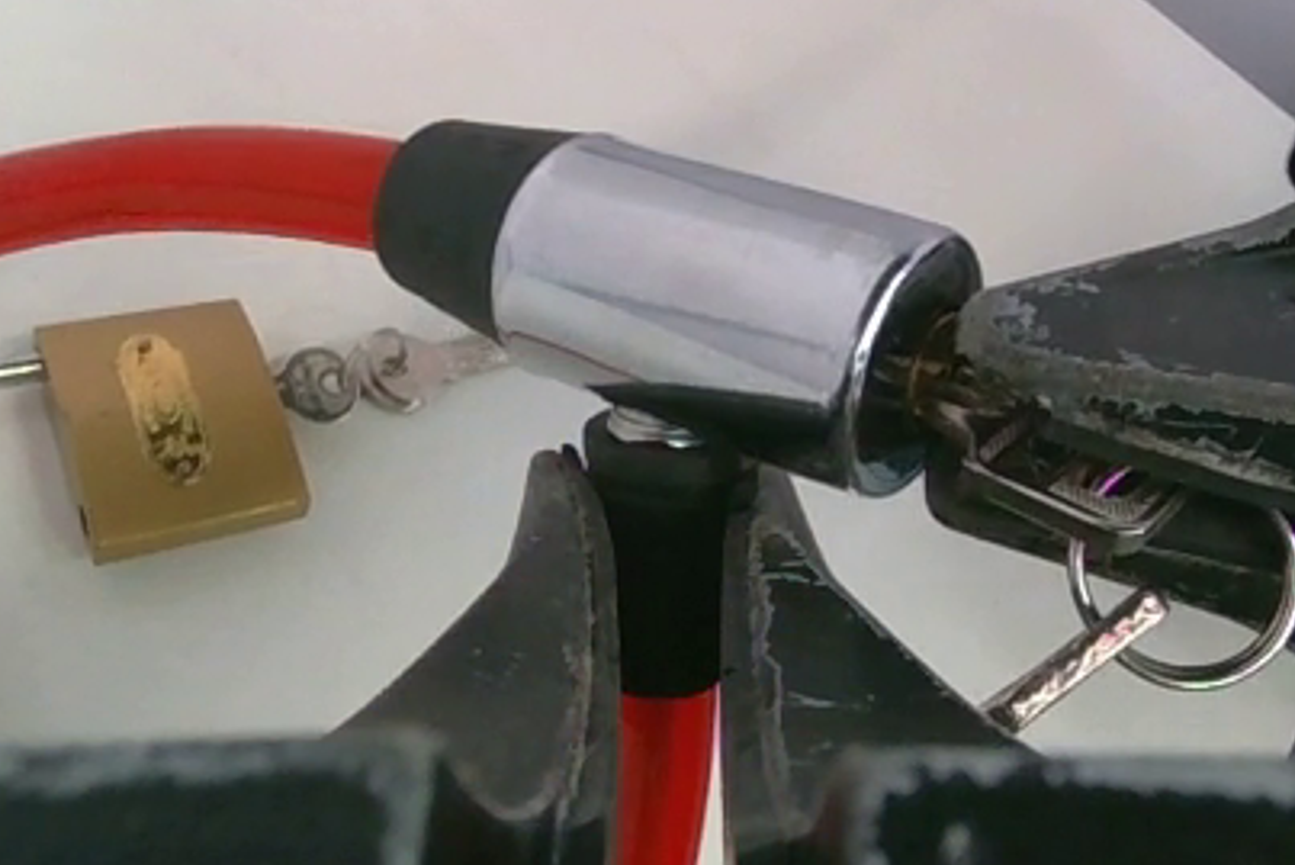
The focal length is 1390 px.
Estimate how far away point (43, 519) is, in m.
0.290
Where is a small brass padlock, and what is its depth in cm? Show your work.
Position in the image: (168, 419)
Edge pixels: (63, 447), (276, 398)
Apparent size = √((276 - 63)² + (447 - 398)²) = 219 px
Actual size ≈ 4.4 cm
Depth = focal length × actual size / apparent size = 1390 × 4.4 / 219 = 27.9 cm
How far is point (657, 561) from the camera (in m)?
0.113
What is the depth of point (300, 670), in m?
0.291
